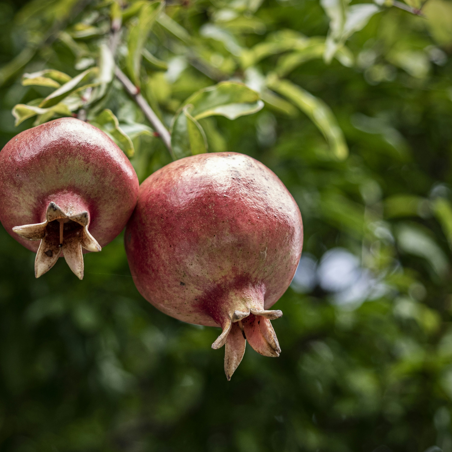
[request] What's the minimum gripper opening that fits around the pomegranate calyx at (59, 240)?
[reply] Probably around 0.037 m.
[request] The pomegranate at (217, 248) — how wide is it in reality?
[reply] Around 0.086 m across.
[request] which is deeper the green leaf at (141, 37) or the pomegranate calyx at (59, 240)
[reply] The green leaf.
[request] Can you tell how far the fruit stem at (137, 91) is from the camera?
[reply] Around 0.370 m.
